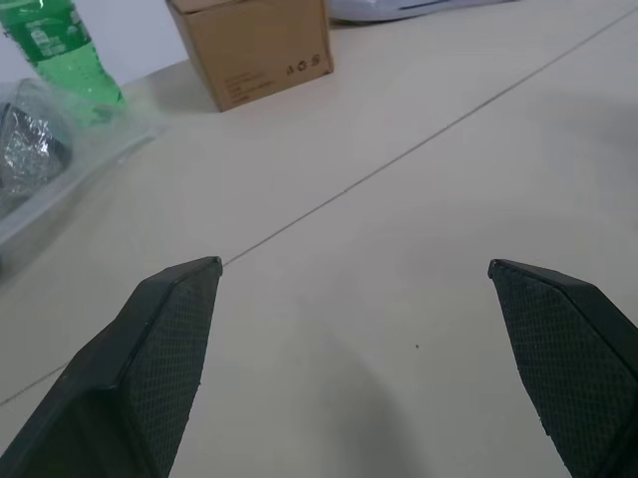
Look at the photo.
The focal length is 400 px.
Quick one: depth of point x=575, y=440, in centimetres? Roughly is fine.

~7 centimetres.

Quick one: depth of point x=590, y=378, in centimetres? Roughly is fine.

~6 centimetres.

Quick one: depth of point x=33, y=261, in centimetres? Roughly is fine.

~26 centimetres.

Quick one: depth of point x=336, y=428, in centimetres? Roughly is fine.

~14 centimetres.

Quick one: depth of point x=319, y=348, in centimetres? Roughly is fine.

~16 centimetres.

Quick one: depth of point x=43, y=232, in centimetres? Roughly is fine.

~26 centimetres.

